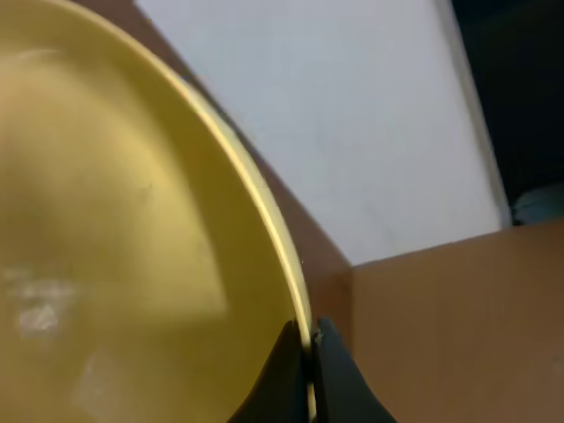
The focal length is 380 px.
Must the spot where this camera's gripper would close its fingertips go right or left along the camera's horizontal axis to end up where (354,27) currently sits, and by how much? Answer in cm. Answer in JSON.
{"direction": "right", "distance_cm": 9.7}

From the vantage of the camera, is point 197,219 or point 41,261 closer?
point 197,219

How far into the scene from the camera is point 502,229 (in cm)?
80.7

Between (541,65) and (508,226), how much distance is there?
37.0cm

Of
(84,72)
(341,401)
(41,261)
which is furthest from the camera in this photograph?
(41,261)

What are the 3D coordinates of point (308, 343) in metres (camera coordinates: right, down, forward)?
(0.006, 0.028, 0.080)

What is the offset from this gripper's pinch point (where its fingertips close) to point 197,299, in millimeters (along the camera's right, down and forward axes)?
(-30, -7, 27)

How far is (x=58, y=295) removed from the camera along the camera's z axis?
14.3 cm

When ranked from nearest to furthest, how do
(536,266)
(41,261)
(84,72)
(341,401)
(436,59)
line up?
1. (341,401)
2. (84,72)
3. (41,261)
4. (436,59)
5. (536,266)

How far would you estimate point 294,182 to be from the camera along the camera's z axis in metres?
0.772

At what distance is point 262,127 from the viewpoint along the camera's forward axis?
67.6 centimetres

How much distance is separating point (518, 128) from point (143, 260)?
2.290 feet

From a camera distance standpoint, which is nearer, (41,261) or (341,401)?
(341,401)

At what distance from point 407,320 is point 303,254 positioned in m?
0.264

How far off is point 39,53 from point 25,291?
8.7cm

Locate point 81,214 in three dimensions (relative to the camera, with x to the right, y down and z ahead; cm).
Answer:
(-6.7, 0.1, 13.0)

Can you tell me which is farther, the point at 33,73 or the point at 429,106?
the point at 429,106

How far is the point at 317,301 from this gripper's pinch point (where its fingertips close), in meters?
0.680

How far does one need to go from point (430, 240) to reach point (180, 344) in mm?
818

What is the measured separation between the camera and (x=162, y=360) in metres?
0.132

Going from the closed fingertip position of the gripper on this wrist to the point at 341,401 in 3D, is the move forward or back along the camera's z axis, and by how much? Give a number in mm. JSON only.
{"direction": "back", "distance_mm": 34}

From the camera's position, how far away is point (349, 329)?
2.764ft

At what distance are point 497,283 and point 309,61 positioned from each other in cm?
56.0

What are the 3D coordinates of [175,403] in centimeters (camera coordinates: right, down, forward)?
(-3.6, 6.6, 13.2)

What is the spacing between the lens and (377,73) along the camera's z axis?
0.575 metres

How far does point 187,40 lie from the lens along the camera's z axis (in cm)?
56.7

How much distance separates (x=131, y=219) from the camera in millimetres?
123
